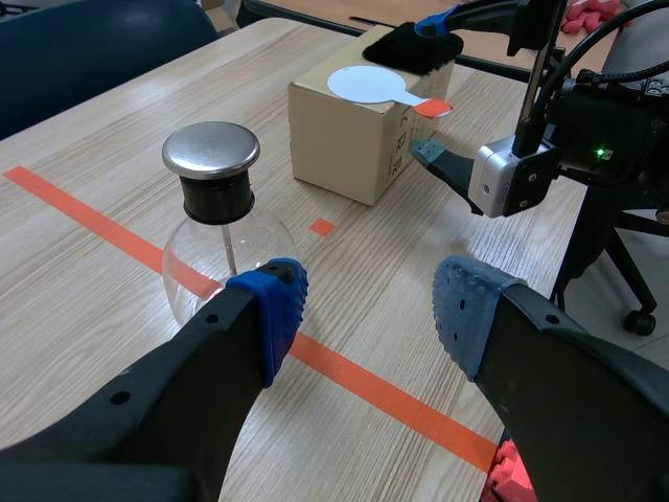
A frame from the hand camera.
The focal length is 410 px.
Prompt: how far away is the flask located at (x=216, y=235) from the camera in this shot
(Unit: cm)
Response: Looks like 23.8 centimetres.

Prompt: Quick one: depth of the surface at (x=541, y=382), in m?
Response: Somewhere near 0.095 metres.

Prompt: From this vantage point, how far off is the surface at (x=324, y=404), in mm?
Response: Around 279 millimetres.

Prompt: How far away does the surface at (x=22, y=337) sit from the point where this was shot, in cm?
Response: Its depth is about 30.6 centimetres.

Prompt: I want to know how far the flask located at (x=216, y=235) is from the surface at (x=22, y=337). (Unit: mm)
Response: 195 millimetres or so.

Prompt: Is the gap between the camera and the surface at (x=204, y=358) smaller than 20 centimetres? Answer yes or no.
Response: Yes.

